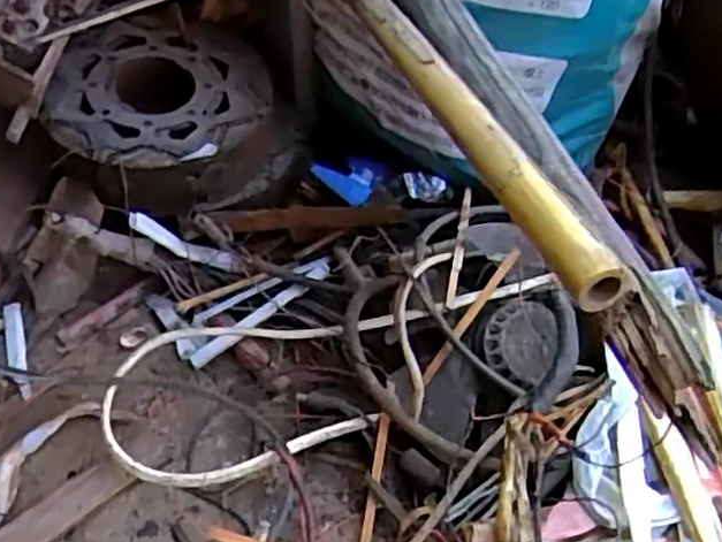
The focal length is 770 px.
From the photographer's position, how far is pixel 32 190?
568mm

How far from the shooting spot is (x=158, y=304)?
564 millimetres

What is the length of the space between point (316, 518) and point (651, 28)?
466 mm

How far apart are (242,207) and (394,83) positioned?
146mm

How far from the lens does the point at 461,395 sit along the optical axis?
53.1 cm

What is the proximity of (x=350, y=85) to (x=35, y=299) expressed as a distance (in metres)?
0.285

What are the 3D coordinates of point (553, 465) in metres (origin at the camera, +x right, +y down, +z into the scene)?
(0.124, 0.126, 0.500)

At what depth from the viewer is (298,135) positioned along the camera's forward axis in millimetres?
662

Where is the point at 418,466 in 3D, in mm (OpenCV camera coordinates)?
(38, 129, 508)

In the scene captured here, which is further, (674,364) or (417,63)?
(417,63)

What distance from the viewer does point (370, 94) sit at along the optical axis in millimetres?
582

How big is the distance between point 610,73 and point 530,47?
0.329 ft

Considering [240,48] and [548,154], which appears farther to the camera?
[240,48]

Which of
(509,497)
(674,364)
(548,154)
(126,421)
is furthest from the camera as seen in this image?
(126,421)

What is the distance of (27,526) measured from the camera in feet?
1.531

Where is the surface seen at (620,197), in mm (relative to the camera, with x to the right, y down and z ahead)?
(217, -62, 650)

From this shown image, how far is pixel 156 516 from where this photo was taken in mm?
488

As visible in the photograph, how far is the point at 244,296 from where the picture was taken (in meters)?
0.568

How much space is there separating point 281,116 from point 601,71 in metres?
0.258

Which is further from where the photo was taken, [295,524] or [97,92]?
[97,92]

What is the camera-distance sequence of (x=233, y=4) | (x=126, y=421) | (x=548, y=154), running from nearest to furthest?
(x=548, y=154) → (x=126, y=421) → (x=233, y=4)

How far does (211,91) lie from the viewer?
56.9 cm

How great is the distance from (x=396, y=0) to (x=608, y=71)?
0.235 m
